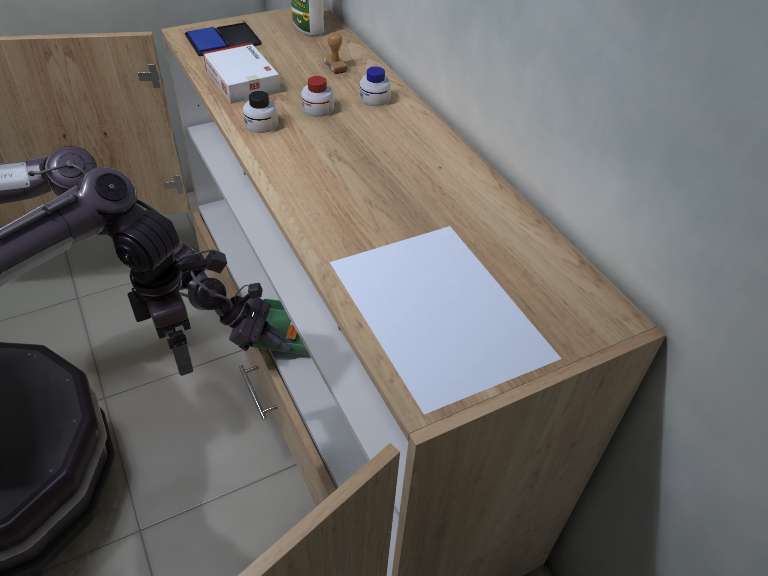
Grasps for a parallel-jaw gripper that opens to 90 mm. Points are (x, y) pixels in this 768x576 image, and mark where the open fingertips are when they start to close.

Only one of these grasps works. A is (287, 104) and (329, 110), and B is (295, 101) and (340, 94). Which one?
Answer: B

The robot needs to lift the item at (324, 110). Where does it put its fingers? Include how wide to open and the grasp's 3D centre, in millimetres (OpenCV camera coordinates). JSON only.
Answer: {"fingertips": [[294, 97], [339, 96]], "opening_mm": 86, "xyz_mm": [-128, -367, 1271]}

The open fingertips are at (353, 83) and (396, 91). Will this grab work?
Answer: Yes

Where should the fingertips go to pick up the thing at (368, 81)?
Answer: [[356, 85], [394, 88]]

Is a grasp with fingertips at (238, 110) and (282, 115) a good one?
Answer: Yes

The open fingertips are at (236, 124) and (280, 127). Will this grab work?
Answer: No

